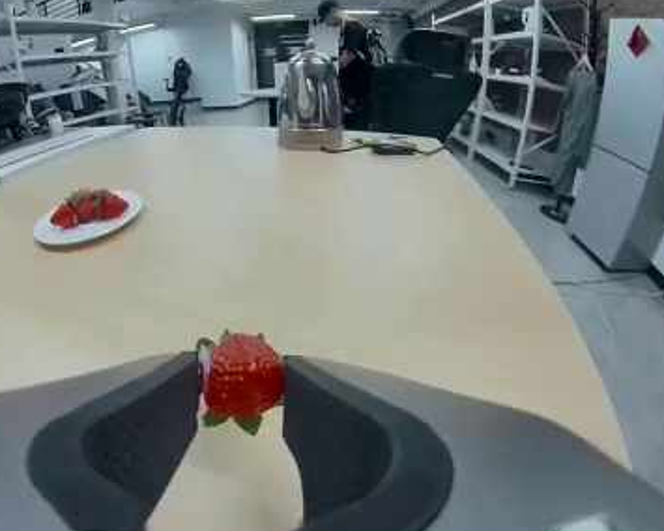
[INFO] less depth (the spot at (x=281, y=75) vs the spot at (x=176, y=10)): The spot at (x=281, y=75).
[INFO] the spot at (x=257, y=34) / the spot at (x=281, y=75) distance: 3.5 m.
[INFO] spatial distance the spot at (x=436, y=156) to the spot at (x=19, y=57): 3.4 m.
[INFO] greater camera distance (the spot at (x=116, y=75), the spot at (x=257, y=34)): The spot at (x=257, y=34).
